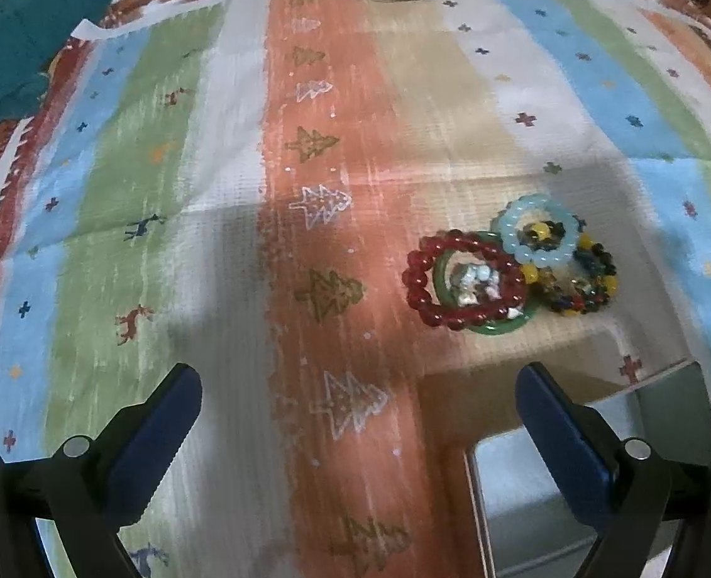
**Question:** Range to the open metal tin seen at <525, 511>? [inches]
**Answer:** 7.0 inches

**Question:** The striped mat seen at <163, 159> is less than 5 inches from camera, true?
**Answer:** nope

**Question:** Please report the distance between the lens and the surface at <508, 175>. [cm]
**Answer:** 27.3 centimetres

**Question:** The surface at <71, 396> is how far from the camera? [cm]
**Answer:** 21.2 centimetres

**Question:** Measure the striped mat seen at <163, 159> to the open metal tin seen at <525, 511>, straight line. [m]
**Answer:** 0.373 metres

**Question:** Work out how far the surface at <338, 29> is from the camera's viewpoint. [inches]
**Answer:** 14.2 inches

